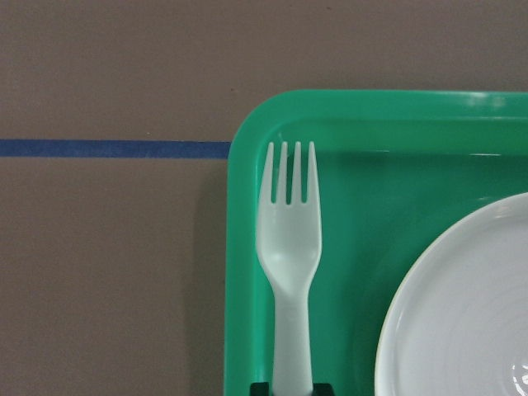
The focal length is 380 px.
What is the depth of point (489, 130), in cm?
18.6
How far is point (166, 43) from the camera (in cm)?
21.7
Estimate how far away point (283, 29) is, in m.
0.217
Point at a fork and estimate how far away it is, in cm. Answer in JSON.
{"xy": [289, 226], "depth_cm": 15.8}
